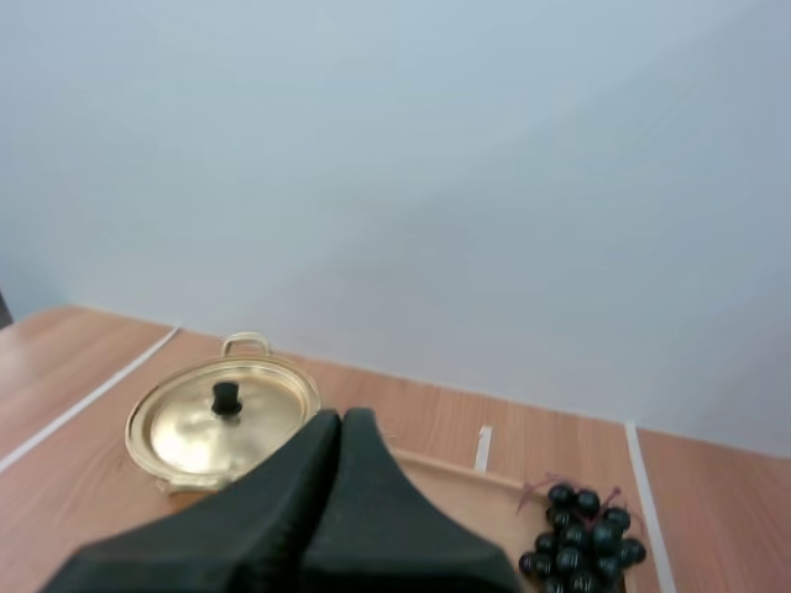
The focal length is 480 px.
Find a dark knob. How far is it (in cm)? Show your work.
Location: (226, 404)
Edges: (226, 382), (226, 415)
Span in the image = 415 - 382 = 33 px
Physical span ≈ 3.0 cm
Depth = focal length · physical span / span in the image = 480 · 3.0 / 33 = 43.6 cm
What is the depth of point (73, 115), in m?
0.570
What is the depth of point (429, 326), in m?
0.579
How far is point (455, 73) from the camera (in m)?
0.443
